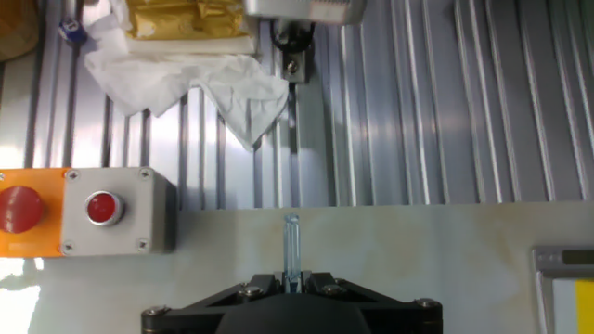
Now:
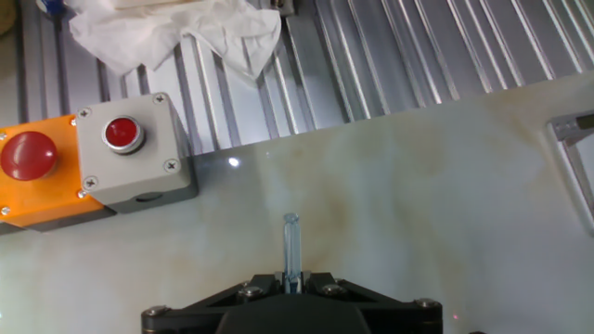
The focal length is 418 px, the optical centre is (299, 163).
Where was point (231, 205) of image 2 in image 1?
[202, 267]
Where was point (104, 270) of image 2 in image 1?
[76, 305]
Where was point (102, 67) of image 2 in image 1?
[110, 102]
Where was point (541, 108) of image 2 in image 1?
[530, 230]
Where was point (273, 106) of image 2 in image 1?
[264, 174]
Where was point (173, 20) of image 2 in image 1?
[183, 72]
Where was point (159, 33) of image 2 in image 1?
[168, 82]
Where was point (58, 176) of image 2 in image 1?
[43, 225]
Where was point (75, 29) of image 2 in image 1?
[90, 62]
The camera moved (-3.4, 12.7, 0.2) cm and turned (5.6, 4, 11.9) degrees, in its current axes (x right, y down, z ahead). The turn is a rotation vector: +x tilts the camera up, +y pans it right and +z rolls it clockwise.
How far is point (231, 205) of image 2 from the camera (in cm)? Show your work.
Same point in image 1: (202, 267)
Lens distortion: small
Corrected for the turn = (202, 267) rotated by (-5.6, -4, -11.9) degrees = (196, 336)
Shift in y = 336 - 205 = 131 px
Pixels from centre = 336 - 163 = 173 px
Depth = (focal length × move down - pixels from centre × move ahead) / shift = (418 × 12.7 - 173 × 0.2) / 131 = (5308.6 - 34.6) / 131 = 5274 / 131 = 40.3 cm
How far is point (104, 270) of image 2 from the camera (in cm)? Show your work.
Same point in image 1: (76, 305)
Lens distortion: small
Corrected for the turn = (76, 305) rotated by (-5.6, -4, -11.9) degrees = (68, 410)
Shift in y = 410 - 270 = 140 px
Pixels from centre = 410 - 163 = 247 px
Depth = (focal length × move down - pixels from centre × move ahead) / shift = (418 × 12.7 - 247 × 0.2) / 140 = (5308.6 - 49.4) / 140 = 5259.2 / 140 = 37.6 cm
